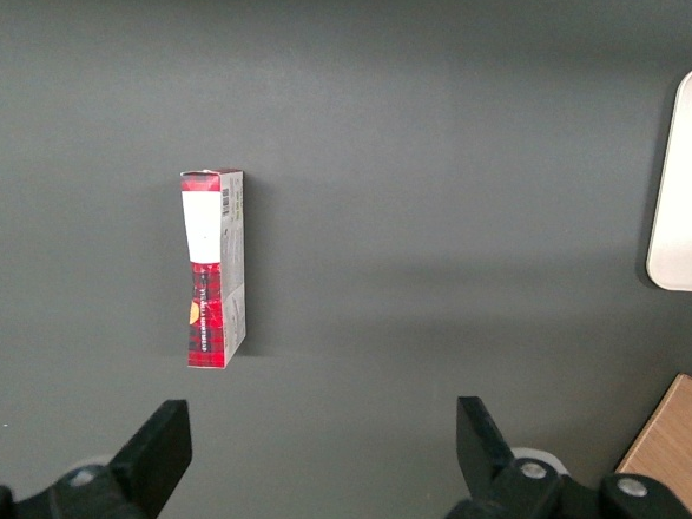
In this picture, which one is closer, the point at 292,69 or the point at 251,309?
the point at 292,69

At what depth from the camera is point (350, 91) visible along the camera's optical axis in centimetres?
50.3

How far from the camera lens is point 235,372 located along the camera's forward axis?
1.898 feet

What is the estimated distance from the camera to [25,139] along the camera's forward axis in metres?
0.52

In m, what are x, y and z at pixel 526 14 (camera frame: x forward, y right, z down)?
(0.484, 0.194, -0.263)

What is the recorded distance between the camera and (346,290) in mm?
551

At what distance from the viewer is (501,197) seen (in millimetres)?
525

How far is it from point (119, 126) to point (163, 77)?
0.07 meters

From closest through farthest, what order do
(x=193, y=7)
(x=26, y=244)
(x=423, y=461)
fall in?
(x=193, y=7)
(x=26, y=244)
(x=423, y=461)

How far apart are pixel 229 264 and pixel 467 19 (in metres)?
0.36

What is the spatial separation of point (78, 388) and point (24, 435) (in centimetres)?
10.2

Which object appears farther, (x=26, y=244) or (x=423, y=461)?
(x=423, y=461)

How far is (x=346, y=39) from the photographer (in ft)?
1.61

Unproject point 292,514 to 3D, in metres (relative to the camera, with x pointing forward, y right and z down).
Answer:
(0.617, -0.071, 0.344)

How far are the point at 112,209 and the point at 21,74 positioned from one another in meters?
0.17

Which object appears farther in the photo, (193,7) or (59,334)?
(59,334)

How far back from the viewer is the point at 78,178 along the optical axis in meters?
0.52

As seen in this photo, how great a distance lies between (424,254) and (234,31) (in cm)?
32.6

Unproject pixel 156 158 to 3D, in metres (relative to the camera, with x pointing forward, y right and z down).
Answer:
(0.518, -0.215, -0.114)

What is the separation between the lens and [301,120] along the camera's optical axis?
0.51 m

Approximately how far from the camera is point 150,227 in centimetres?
53.6

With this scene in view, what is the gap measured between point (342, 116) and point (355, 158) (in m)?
0.05

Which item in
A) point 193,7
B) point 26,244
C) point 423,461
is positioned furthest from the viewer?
point 423,461
